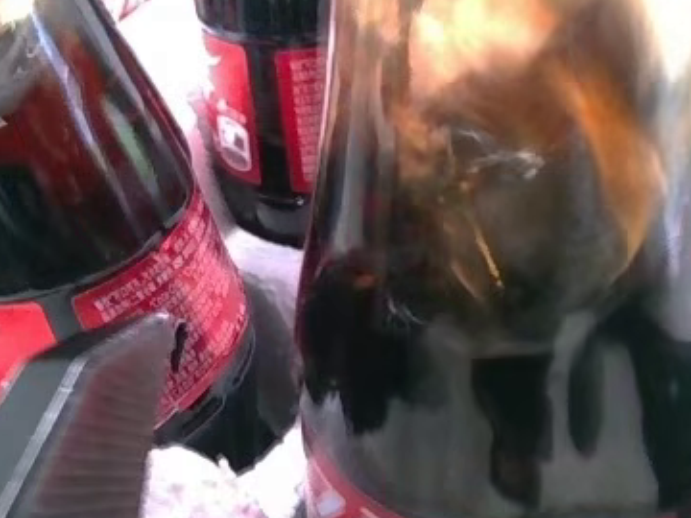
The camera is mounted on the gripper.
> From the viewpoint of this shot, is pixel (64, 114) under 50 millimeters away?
nope
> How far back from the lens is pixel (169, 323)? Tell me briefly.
I'd say 100 millimeters.
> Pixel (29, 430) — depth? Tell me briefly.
66 millimeters or so.
